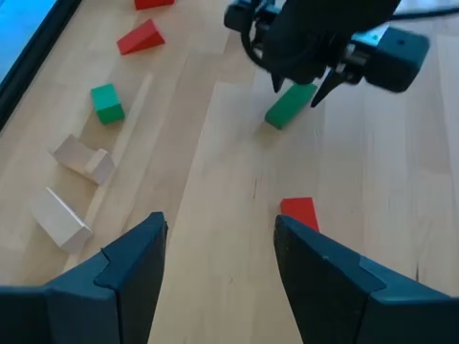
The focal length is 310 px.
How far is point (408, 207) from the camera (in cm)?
32.4
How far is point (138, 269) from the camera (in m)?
0.070
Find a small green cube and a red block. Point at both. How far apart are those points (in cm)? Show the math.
Small green cube: pixel (106, 101), depth ≈ 37.5 cm
Red block: pixel (144, 37), depth ≈ 43.3 cm
Offset in the image plane ≈ 11.0 cm
Depth offset = 43.3 - 37.5 = 5.8 cm
Total distance = sqrt(offset in the image plane^2 + depth offset^2) = sqrt(11.0^2 + 5.8^2) = 12.4 cm
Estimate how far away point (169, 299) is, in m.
0.289
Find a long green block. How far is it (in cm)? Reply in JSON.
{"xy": [297, 96], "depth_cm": 38.0}
